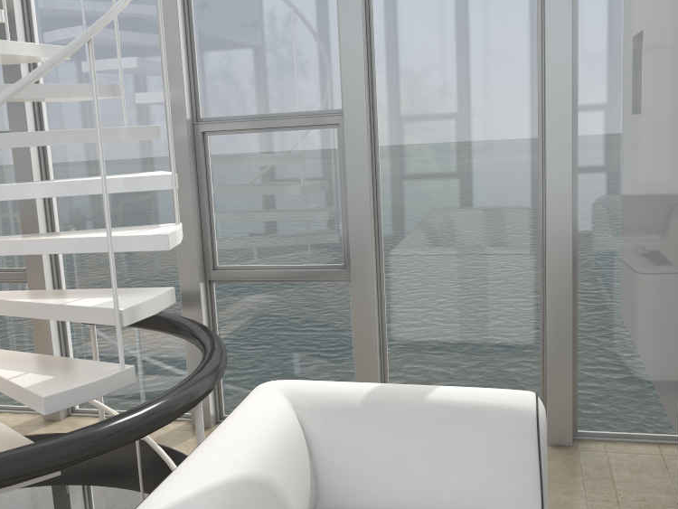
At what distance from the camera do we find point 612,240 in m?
3.75

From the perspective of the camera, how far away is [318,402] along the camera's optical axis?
2.55 m

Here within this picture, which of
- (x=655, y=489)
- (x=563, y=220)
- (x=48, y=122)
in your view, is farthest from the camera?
(x=48, y=122)

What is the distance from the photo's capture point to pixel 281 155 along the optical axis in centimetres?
402

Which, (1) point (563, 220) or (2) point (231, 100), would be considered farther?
(2) point (231, 100)

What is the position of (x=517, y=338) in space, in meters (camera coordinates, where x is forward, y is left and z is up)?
(3.92, -0.86, -0.41)

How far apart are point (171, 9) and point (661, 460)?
3.10 metres

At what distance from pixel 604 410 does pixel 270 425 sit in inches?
84.0

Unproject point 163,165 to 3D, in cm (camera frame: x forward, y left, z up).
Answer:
(417, 92, 47)

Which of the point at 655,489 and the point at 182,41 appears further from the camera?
the point at 182,41

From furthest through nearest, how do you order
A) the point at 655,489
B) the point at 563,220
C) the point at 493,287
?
the point at 493,287, the point at 563,220, the point at 655,489

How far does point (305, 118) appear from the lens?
3.93 metres

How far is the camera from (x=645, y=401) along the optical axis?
3.83m

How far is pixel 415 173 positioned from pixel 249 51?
3.36 feet

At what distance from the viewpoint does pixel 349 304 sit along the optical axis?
4.07m

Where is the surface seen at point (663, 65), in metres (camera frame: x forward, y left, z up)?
(3.58, -1.41, 0.82)

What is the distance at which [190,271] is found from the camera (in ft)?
13.5

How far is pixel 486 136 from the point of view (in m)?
3.79

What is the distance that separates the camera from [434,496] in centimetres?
243

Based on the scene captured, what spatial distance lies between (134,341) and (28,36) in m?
1.73

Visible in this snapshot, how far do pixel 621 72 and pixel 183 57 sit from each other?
2053mm

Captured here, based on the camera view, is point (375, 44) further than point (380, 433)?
Yes

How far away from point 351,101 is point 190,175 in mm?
902
